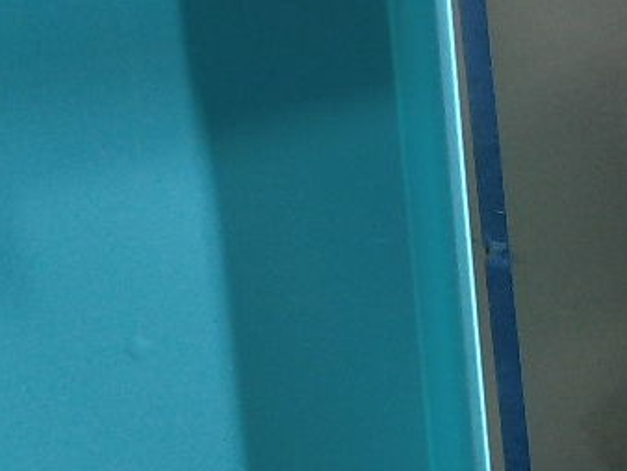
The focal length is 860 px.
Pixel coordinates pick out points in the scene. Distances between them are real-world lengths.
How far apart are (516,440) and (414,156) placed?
0.388 ft

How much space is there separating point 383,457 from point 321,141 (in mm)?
125

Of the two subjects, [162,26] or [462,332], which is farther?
[162,26]

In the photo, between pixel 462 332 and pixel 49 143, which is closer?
pixel 462 332

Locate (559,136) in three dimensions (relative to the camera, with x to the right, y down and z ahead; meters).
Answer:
(0.092, -0.037, 0.325)

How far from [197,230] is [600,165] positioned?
0.155 m

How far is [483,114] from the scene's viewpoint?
32.6cm

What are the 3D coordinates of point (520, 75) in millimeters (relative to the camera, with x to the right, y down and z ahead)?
(77, -60, 324)

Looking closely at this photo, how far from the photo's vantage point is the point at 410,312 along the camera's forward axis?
33.1 centimetres

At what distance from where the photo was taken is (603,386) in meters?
0.329

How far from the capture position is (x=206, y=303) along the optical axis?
13.20 inches

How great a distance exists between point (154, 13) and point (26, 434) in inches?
6.78

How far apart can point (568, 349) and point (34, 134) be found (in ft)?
0.726

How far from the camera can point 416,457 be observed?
334mm

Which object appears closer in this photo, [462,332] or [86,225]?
[462,332]

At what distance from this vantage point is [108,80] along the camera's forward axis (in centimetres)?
33.2

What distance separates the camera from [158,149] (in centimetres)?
33.3

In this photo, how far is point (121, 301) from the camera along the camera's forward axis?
33.7cm

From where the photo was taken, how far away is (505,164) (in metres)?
0.326

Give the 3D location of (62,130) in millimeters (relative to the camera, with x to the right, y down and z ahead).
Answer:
(-96, -40, 335)

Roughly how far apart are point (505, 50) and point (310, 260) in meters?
0.107
